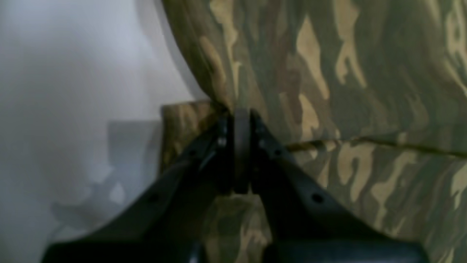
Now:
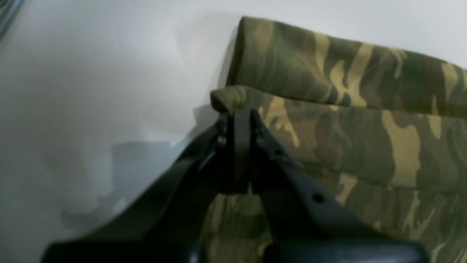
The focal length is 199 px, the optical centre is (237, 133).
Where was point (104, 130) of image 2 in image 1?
[21, 123]
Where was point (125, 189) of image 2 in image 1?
[55, 187]
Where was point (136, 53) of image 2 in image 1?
[41, 27]
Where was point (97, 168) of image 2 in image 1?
[20, 165]
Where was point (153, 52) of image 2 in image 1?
[61, 24]
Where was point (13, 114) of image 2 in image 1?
out of view
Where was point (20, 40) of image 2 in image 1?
out of view
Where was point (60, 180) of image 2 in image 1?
out of view
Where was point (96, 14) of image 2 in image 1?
out of view
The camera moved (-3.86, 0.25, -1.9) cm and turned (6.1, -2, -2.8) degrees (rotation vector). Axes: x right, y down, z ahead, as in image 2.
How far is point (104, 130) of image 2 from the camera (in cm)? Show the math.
In image 1: (21, 123)
Lens distortion: too large to triangulate
Depth by eye ≈ 16.1 cm
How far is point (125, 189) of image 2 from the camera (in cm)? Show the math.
In image 1: (55, 187)
Lens distortion: small
Without the rotation = (55, 187) rotated by (-6.1, 2, 2.8) degrees = (59, 199)
Disparity in x = 59 - 125 = -66 px
Pixels from centre = 59 - 237 = -178 px
Depth = (focal length × move right - pixels from centre × move ahead) / disparity = (199 × (-3.86) - (-178) × (-1.9)) / (-66) = (-768.14 - 338.2) / (-66) = -1106.34 / (-66) = 16.8 cm
